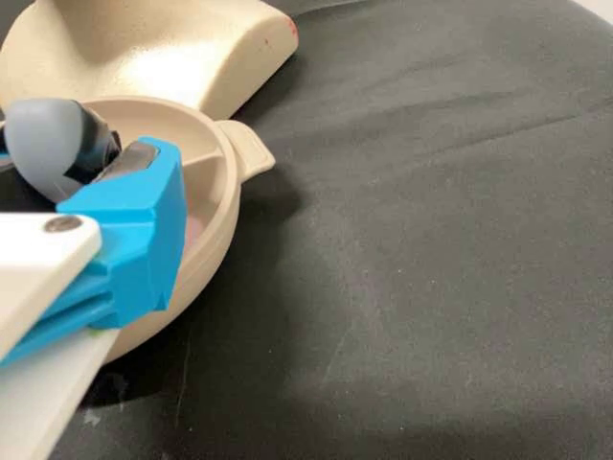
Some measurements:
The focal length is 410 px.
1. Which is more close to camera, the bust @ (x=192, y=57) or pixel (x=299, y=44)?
the bust @ (x=192, y=57)
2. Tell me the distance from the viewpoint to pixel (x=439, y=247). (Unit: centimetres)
20.9 centimetres
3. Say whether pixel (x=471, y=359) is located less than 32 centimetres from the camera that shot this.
yes
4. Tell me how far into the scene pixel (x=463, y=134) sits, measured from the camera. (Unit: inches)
10.5 inches
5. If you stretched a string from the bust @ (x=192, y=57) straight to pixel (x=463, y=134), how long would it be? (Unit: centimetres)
18.0 centimetres
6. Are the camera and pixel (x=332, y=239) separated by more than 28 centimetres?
no
